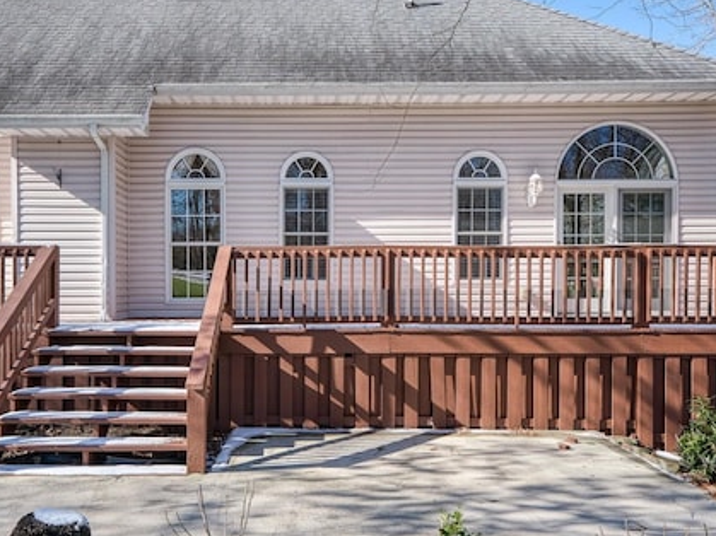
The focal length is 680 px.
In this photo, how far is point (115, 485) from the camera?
5118 millimetres

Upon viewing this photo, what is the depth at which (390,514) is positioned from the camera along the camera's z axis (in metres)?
4.55

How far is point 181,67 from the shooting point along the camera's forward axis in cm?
920

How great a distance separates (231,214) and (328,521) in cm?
584

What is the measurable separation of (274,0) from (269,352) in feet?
22.4

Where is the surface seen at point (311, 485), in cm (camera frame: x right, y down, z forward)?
(-36, 168, 522)

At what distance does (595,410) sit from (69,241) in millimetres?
6682

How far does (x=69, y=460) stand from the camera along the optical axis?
238 inches

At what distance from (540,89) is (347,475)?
5.72 meters

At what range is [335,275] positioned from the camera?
9.44 meters

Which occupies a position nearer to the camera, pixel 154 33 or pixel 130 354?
pixel 130 354

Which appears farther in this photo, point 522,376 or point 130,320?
point 130,320

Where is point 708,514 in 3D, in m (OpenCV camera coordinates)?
(2.39, 1.70, 4.85)

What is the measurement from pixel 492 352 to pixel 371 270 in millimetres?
2512

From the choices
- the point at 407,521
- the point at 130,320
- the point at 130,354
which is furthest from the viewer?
the point at 130,320

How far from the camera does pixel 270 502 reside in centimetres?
474

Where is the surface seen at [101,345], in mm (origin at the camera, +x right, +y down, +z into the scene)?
(-2835, 859, 7333)

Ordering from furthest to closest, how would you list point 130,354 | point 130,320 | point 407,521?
point 130,320, point 130,354, point 407,521

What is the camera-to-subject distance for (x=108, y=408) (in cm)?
691

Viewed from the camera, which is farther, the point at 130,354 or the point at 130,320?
the point at 130,320

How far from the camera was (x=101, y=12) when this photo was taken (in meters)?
10.9

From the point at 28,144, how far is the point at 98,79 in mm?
1266

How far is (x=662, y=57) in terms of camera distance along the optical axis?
32.3 feet
